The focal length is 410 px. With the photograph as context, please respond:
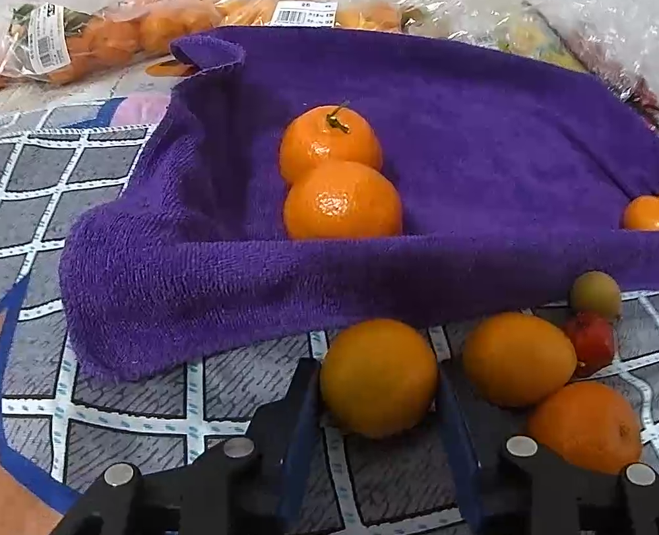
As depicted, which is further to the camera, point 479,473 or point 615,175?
point 615,175

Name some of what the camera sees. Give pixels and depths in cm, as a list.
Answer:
- purple towel [484,138]: 23.3 cm

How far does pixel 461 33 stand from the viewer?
0.289 meters

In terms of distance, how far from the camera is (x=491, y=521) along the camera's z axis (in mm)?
59

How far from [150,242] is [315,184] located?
58mm

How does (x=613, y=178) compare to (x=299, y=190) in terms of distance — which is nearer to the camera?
(x=299, y=190)

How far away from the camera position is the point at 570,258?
137mm

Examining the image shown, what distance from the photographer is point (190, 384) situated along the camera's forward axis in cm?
12.0

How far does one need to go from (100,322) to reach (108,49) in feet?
0.867

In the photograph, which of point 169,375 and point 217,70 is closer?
point 169,375

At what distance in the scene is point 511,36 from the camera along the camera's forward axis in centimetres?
29.2

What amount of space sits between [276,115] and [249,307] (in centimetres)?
14.1

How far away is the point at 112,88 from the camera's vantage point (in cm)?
24.1

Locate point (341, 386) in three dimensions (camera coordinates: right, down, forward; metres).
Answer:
(0.003, 0.031, 0.103)

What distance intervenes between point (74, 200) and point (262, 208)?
0.095 m

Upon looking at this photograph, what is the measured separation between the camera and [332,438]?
0.113 metres

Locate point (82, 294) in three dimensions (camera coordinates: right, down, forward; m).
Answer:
(-0.074, 0.008, 0.104)

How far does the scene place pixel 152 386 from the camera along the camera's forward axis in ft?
0.380
